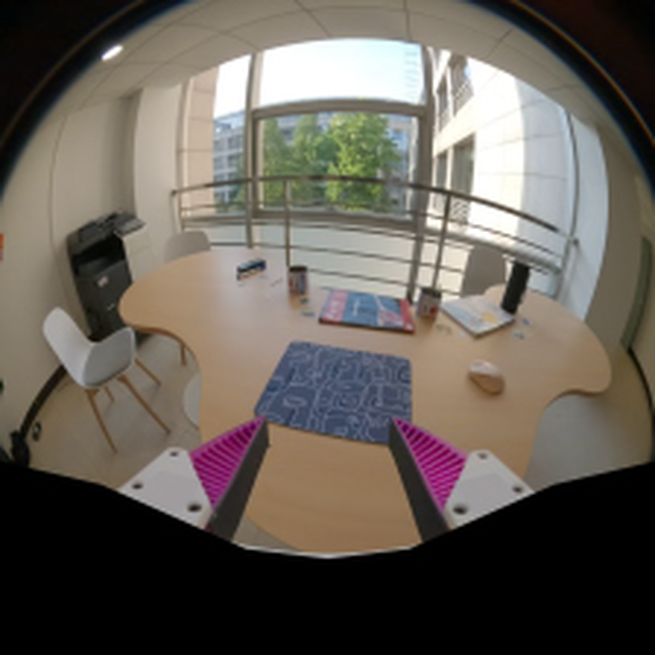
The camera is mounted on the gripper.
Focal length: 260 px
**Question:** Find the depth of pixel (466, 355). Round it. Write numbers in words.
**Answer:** Sixty-two centimetres

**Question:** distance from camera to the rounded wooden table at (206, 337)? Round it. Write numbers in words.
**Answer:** Sixty-six centimetres

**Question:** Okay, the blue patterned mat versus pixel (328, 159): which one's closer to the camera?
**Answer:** The blue patterned mat

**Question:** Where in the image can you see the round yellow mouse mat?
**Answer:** Round yellow mouse mat not found

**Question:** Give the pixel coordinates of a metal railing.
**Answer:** (308, 206)

